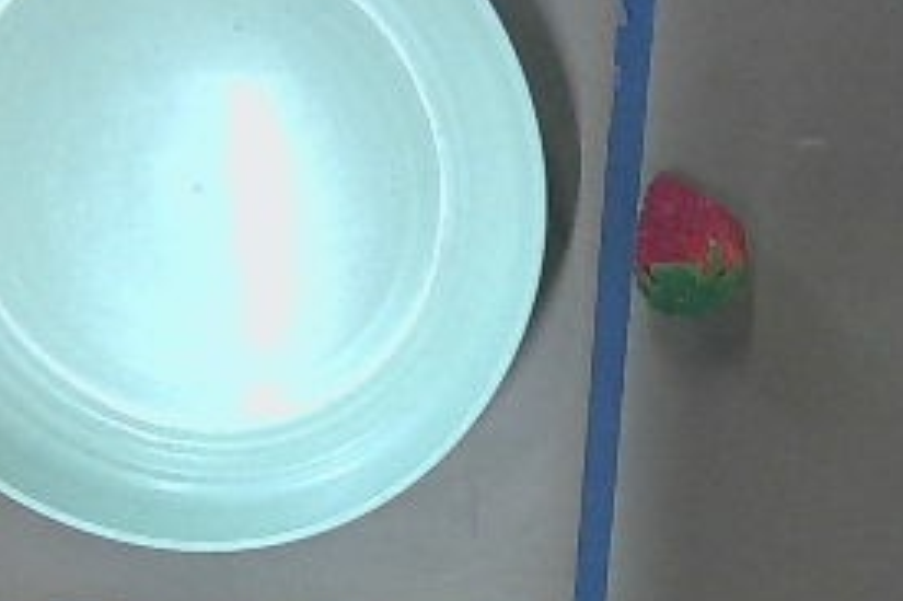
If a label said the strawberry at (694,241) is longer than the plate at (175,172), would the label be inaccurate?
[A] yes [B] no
A
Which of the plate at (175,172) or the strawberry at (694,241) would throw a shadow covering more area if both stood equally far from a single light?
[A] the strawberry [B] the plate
B
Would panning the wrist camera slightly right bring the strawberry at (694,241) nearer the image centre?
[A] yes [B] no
A
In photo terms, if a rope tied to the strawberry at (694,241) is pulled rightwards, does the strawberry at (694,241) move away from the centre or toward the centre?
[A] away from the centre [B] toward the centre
A
